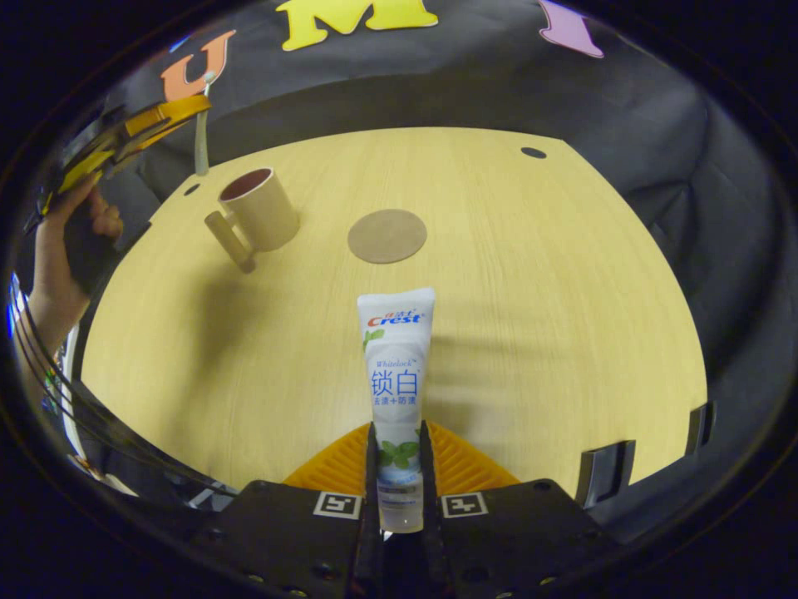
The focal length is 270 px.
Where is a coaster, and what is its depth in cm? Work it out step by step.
Location: (386, 235)
Endpoints: (347, 236), (426, 236)
Size in pixels = 426 - 347 = 79 px
Real size ≈ 8.9 cm
Depth = focal length * real size / size in pixels = 270 * 8.9 / 79 = 30.4 cm
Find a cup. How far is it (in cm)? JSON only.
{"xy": [258, 208], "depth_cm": 24.4}
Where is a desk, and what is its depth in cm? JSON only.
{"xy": [551, 291], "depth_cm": 23.5}
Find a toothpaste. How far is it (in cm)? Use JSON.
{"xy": [396, 358], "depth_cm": 12.6}
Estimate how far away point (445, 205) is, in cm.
31.0
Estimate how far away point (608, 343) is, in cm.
20.1
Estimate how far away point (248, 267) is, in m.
0.288
